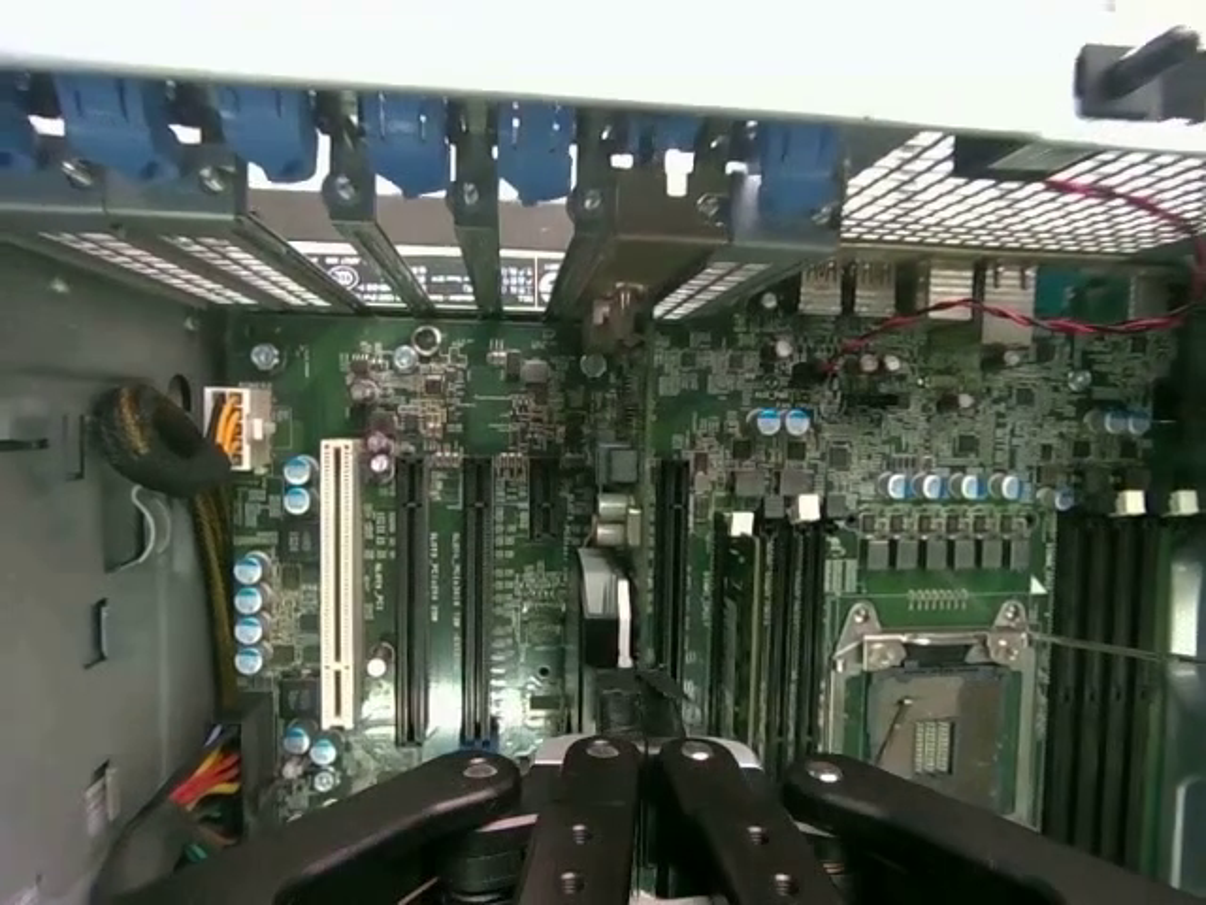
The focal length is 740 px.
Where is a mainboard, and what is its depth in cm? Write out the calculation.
Location: (818, 510)
Edge pixels: (236, 546), (1054, 552)
Size in the image = sqrt((1054 - 236)^2 + (552 - 546)^2) = 818 px
Real size: about 27.2 cm
Distance from the camera = focal length * real size / size in the image = 740 * 27.2 / 818 = 24.6 cm
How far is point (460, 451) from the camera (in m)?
0.231
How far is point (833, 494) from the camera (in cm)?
23.0
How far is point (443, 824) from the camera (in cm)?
9.0
